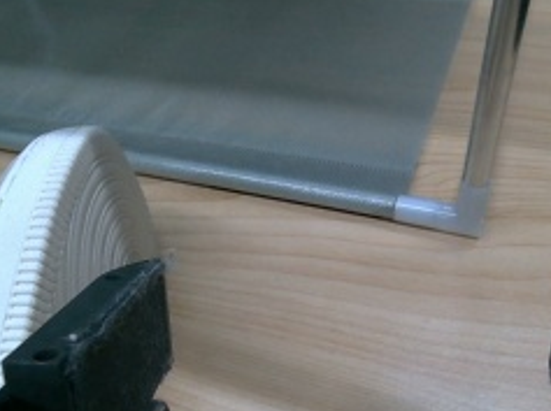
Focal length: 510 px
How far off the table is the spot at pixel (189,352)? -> 0.0 centimeters
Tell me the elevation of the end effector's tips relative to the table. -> 6.3 centimeters
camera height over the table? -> 15.5 centimeters
